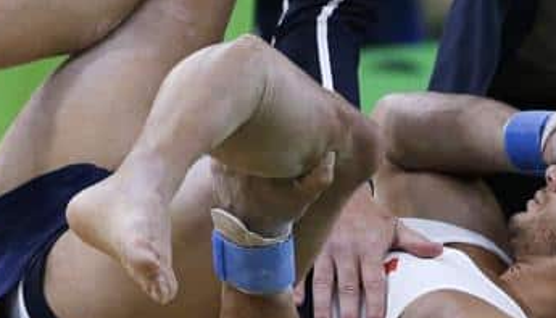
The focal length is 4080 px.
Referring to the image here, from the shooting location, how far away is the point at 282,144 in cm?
365

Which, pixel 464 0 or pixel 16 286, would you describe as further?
pixel 464 0

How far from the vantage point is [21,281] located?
460cm

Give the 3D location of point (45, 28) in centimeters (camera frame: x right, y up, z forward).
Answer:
(-28, 16, 491)

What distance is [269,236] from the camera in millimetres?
3779

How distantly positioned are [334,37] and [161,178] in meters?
1.48

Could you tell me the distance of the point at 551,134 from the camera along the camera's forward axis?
16.0ft

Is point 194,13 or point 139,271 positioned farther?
point 194,13

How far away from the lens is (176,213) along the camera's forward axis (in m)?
4.20

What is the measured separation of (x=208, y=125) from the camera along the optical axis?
3.56 metres

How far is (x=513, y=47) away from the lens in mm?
5396

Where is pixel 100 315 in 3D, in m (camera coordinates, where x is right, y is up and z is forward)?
(-0.19, -0.17, 4.36)

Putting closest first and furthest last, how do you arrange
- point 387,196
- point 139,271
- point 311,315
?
point 139,271 < point 311,315 < point 387,196

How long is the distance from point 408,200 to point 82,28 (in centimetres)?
52

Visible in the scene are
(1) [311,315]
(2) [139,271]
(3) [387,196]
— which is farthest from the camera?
(3) [387,196]

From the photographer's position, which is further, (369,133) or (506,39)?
(506,39)

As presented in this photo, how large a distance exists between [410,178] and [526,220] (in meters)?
0.53

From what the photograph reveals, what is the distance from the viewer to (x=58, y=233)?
4639 millimetres

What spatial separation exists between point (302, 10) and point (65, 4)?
31 centimetres

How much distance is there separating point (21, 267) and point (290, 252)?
33.7 inches

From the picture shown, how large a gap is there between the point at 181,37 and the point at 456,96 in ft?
1.35

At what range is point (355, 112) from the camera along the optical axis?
3.84 meters

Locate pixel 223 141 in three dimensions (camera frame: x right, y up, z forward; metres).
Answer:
(-0.05, 0.02, 3.64)
